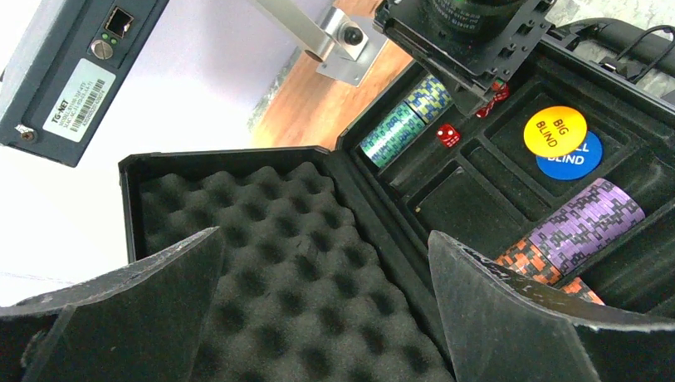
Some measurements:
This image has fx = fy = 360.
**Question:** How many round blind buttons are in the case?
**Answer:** There are two round blind buttons in the case.

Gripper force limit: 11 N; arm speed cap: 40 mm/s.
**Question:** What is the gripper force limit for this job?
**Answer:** 11 N

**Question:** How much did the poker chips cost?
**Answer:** The photo doesn't show what the chips cost, so I can't tell.

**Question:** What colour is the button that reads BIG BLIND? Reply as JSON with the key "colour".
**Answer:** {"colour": "yellow"}

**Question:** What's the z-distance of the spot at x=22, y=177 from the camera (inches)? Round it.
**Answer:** About 20 in.

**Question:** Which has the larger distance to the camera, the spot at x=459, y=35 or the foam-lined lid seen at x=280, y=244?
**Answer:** I think the foam-lined lid seen at x=280, y=244.

